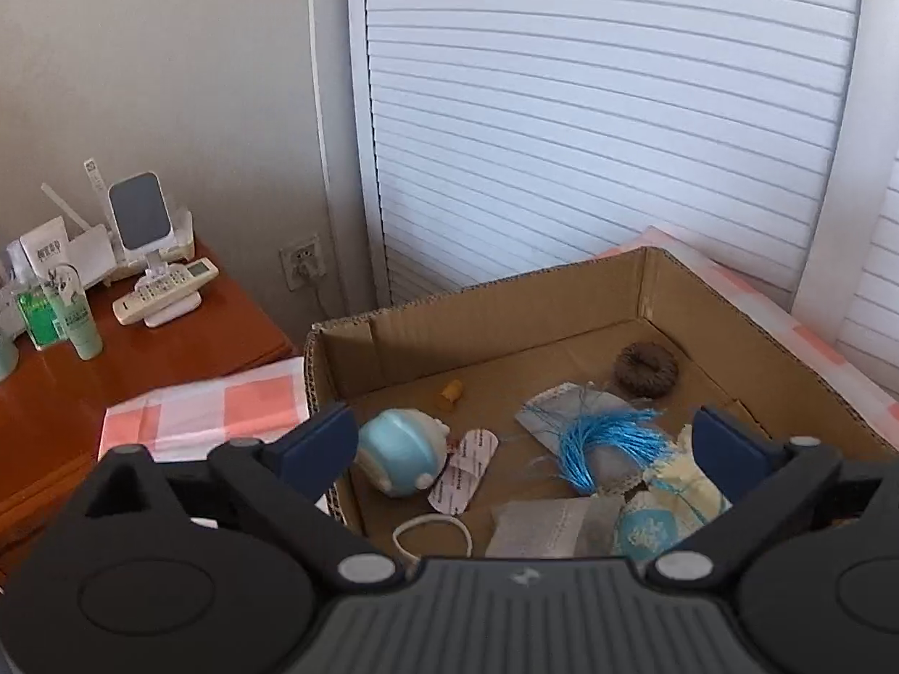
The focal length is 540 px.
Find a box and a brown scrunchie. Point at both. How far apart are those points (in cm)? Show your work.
Box: pixel (521, 336), depth ≈ 37.9 cm
Brown scrunchie: pixel (646, 369), depth ≈ 35.0 cm
Offset in the image plane ≈ 8.5 cm
Depth offset = 37.9 − 35.0 = 2.9 cm
Straight-line distance = √(offset in the image plane² + depth offset²) = √(8.5² + 2.9²) = 9.0 cm
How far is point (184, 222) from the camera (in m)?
0.64
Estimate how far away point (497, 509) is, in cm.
25.2
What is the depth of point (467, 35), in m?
0.65
